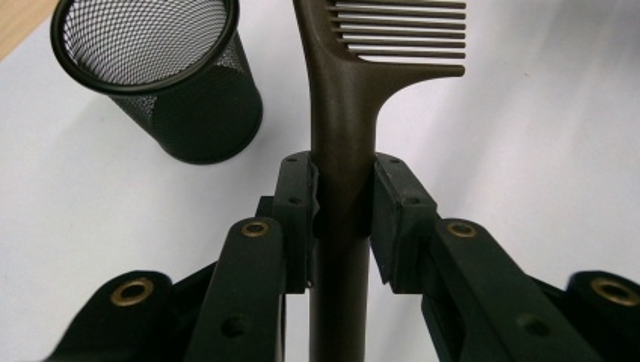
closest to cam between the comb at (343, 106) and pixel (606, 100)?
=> comb at (343, 106)
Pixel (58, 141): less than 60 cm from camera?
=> yes
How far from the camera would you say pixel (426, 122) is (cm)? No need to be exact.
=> 25
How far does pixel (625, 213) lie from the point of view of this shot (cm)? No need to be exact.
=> 22
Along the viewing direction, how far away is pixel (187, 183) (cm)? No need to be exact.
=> 23
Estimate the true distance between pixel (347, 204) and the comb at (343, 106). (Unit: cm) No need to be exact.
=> 3
